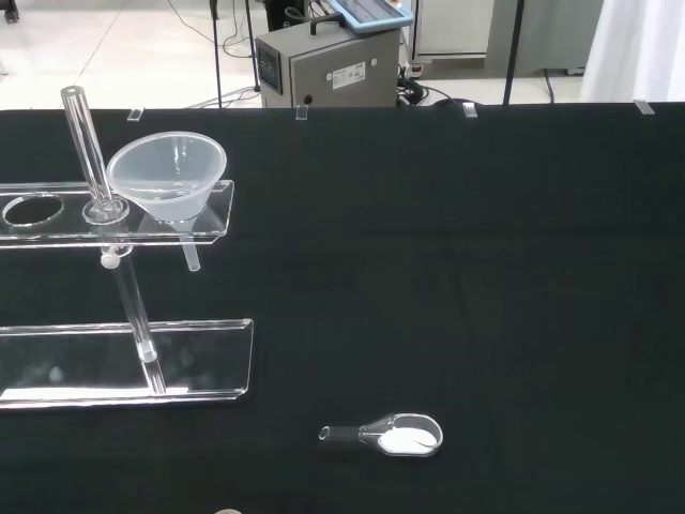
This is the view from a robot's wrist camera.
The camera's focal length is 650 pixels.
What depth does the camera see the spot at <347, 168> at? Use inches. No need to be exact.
In camera coordinates, the spot at <347, 168> has a depth of 36in.

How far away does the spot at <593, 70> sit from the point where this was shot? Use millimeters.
The camera sees the spot at <593, 70> at a depth of 1708mm.

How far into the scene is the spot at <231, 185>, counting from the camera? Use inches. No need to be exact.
The camera sees the spot at <231, 185> at a depth of 21in.

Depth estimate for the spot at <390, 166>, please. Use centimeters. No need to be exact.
From the lens, the spot at <390, 166> is about 93cm away.

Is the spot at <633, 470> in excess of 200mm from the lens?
yes

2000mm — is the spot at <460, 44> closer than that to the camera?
no

